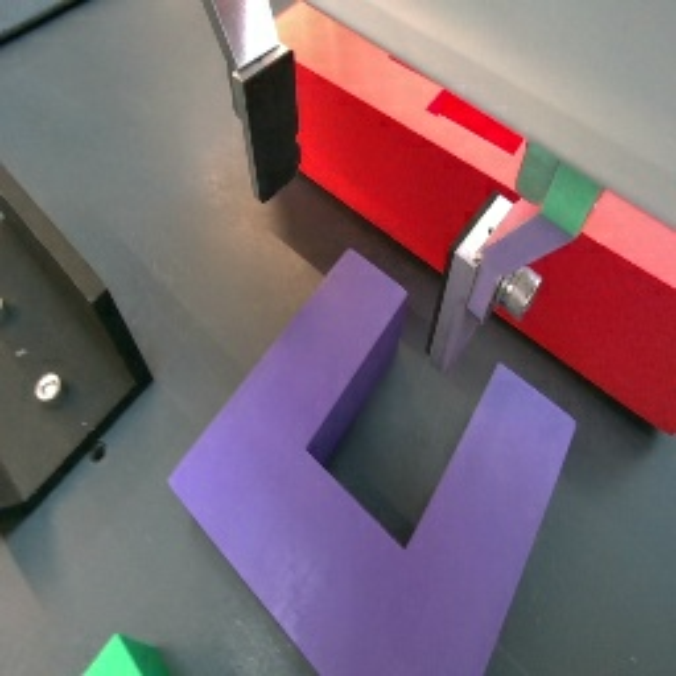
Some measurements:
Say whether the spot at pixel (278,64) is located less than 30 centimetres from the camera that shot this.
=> Yes.
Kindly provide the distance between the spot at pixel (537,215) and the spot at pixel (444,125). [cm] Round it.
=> From the spot at pixel (537,215) to the spot at pixel (444,125) it is 9 centimetres.
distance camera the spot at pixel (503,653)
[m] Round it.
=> In camera coordinates, the spot at pixel (503,653) has a depth of 0.14 metres.
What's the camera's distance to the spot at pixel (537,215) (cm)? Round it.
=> The spot at pixel (537,215) sits 9 centimetres from the camera.
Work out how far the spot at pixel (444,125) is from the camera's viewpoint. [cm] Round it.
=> The spot at pixel (444,125) lies at roughly 17 centimetres from the camera.
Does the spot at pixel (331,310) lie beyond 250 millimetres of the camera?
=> No.
